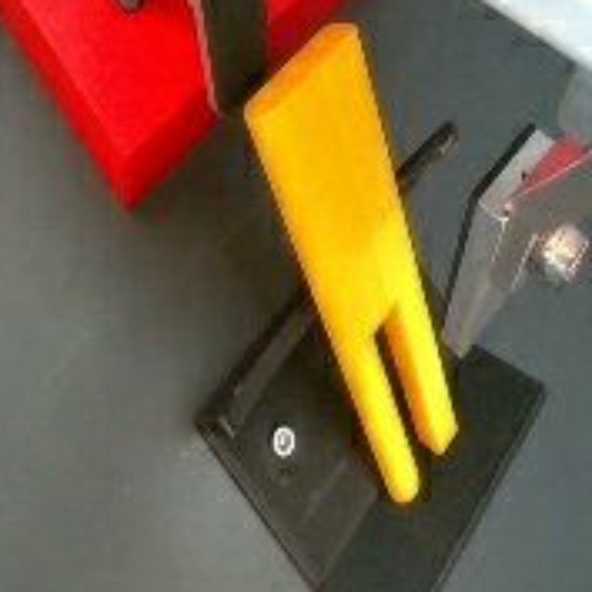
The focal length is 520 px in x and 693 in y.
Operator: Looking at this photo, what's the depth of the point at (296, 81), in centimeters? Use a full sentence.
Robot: Seen from the camera, the point at (296, 81) lies at a depth of 14.7 cm.
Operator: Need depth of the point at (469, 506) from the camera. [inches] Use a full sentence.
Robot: The point at (469, 506) lies at roughly 8.7 in from the camera.
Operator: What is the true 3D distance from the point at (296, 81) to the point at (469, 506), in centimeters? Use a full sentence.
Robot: The direct distance between the point at (296, 81) and the point at (469, 506) works out to 15.4 cm.
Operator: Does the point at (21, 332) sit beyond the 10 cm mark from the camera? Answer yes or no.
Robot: Yes
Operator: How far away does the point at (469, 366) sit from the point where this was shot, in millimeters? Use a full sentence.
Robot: Measured from the camera, the point at (469, 366) is 258 mm away.
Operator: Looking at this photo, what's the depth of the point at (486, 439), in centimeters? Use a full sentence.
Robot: Measured from the camera, the point at (486, 439) is 23.4 cm away.
